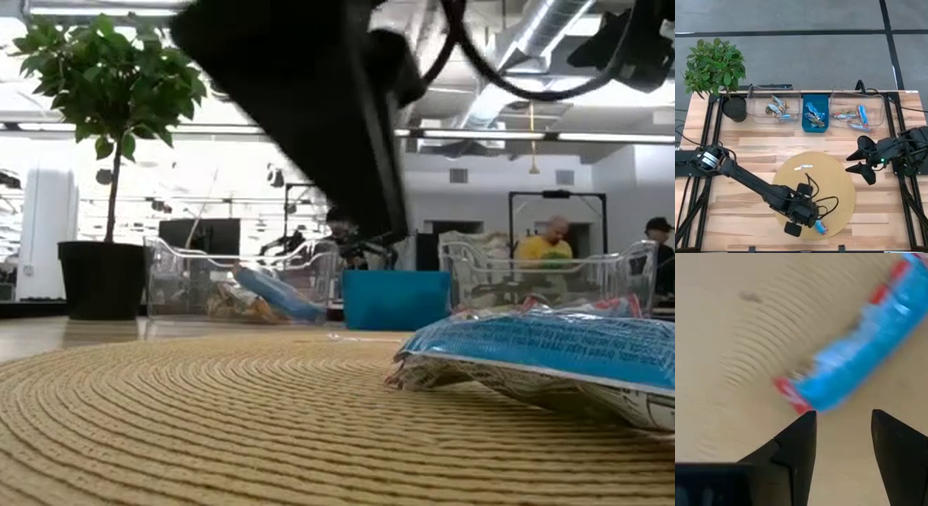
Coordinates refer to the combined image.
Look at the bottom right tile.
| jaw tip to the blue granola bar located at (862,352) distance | 5 centimeters. |
